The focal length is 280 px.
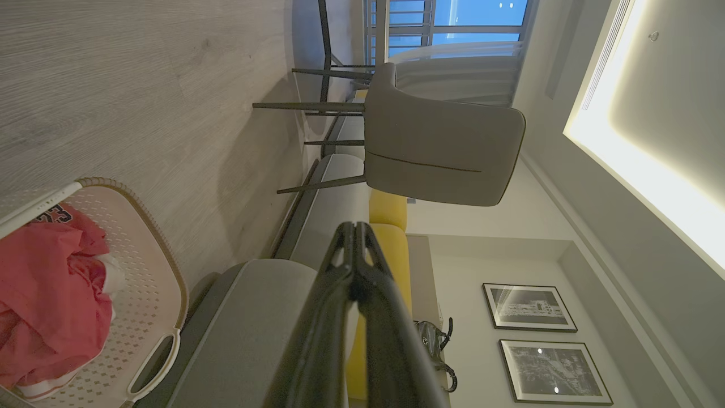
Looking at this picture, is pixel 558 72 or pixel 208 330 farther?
pixel 558 72

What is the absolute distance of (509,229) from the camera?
2596 millimetres

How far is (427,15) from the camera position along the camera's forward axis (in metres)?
3.460

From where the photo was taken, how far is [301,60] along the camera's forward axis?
149.1 centimetres

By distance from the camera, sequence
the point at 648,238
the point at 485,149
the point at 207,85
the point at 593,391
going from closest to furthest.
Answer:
the point at 207,85 < the point at 485,149 < the point at 593,391 < the point at 648,238

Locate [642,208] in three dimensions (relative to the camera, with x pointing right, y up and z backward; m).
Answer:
(2.159, -0.114, -2.006)

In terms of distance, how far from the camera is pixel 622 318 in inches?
72.43

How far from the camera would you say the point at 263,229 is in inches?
43.24

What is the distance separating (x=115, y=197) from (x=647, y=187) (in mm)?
3025

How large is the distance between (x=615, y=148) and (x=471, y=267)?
64.70 inches

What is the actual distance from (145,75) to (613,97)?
10.960 ft

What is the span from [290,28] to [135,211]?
125.3 cm

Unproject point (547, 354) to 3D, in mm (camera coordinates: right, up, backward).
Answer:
(1360, -1169, -1928)

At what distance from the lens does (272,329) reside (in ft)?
1.946

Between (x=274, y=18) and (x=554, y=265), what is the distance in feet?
9.774

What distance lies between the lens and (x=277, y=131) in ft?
3.954

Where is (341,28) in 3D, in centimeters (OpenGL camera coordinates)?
(-17.3, 149.8, -246.9)

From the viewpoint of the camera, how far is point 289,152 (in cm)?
136.4

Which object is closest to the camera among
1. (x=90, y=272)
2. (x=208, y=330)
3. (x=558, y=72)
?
(x=90, y=272)

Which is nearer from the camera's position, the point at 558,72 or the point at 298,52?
the point at 298,52

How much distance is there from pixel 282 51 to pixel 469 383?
228.4 centimetres

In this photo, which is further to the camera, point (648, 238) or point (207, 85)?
point (648, 238)

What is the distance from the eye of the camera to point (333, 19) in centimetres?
214.6
